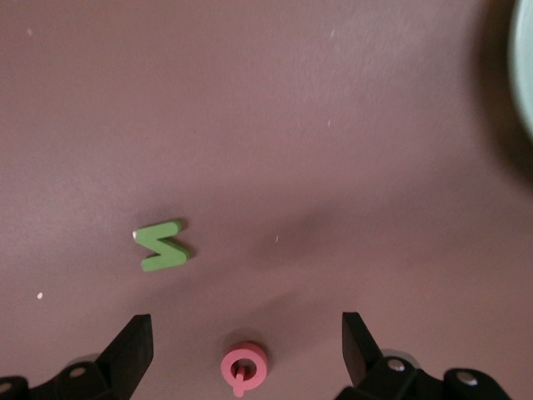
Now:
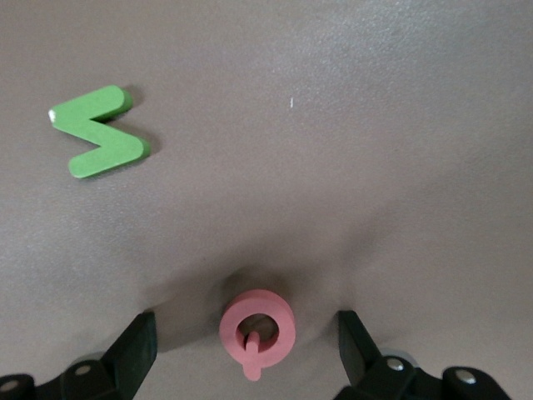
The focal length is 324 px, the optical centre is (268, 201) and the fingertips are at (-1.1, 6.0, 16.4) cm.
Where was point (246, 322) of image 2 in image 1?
[237, 363]
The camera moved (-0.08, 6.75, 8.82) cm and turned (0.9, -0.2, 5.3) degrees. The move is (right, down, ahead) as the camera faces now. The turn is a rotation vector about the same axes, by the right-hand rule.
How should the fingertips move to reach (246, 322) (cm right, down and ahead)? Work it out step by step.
In image 1: (237, 363)
Lens distortion: small
Corrected for the turn = (237, 363) rotated by (-0.9, 0.2, -5.3) degrees = (253, 372)
Disparity in y = 372 - 322 = 50 px
Pixels from centre = 372 - 201 = 171 px
Depth = (focal length · move down - pixels from centre · move ahead) / disparity = (324 · 6.75 - 171 · 8.82) / 50 = (2187 - 1508.22) / 50 = 678.78 / 50 = 13.6 cm
Right of the camera = (x - centre x) · depth / focal length = (246 - 268) · 13.6 / 324 = -0.9 cm
Down from the camera = (y - centre y) · depth / focal length = (322 - 201) · 13.6 / 324 = 5.1 cm
From the fingertips = (right, down, depth) - fingertips = (-0.9, 5.1, 13.6) - (-1.1, 6.0, 16.4) = (0.2, -0.9, -2.8) cm
Would closing now pinch that exact spot? maybe
